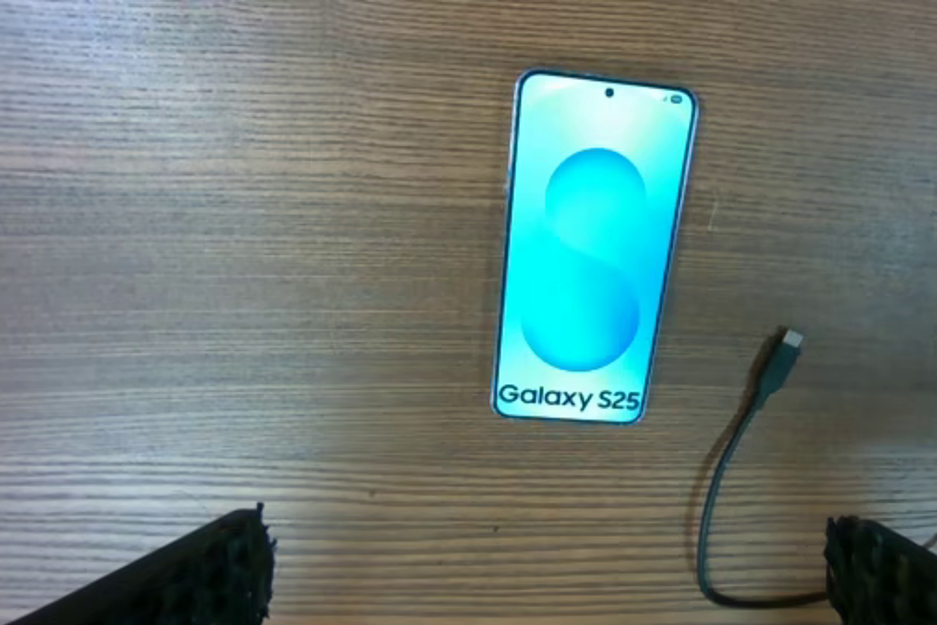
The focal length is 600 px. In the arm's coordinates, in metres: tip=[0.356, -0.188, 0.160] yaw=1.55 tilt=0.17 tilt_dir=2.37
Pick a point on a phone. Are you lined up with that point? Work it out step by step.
Phone: pixel (594, 250)
Going straight down, the gripper lands at: (514, 286)
Gap right in the image ≈ 0.033 m
Gap up in the image ≈ 0.016 m
Image right, in the arm's axes = (cos(yaw), sin(yaw)) = (cos(1.55), sin(1.55)) = (0.021, 1.000)
Image up, in the arm's axes = (-sin(yaw), cos(yaw)) = (-1.000, 0.021)
Move = gap right · image right + gap up · image up = 0.033 · (0.021, 1.000) + 0.016 · (-1.000, 0.021) = (-0.015, 0.033) m
Goal = tip + move = (0.356, -0.188) + (-0.015, 0.033) = (0.341, -0.155) m
Distance to move = √((-0.015)² + 0.033²) = 0.036 m
Lined up (within 0.02 m)? 0.036 ≥ 0.02, so no
